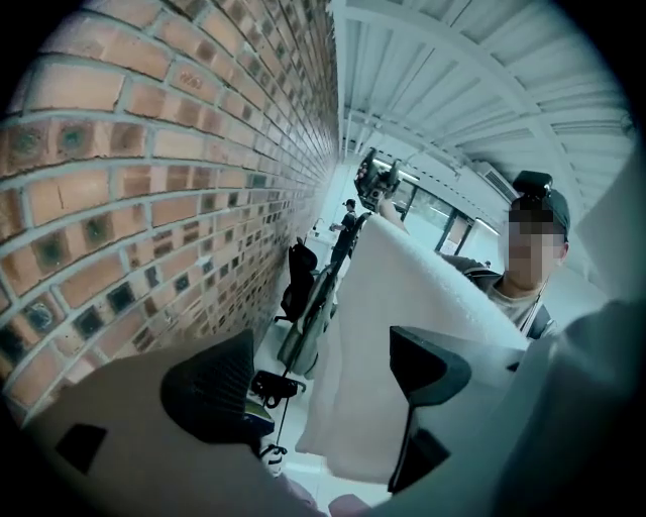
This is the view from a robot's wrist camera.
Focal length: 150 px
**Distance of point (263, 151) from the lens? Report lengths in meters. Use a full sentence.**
The distance between the lens and point (263, 151) is 0.446m.

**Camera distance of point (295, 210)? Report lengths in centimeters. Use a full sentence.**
From the lens, point (295, 210) is about 118.0cm away.

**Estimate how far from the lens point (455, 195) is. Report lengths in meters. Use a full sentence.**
In camera coordinates, point (455, 195) has a depth of 3.369m.

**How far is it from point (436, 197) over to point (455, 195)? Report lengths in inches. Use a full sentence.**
Between point (436, 197) and point (455, 195), the distance is 22.8in.

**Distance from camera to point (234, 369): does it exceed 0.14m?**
nope

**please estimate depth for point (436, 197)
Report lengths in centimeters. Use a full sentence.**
Seen from the camera, point (436, 197) lies at a depth of 369.7cm.

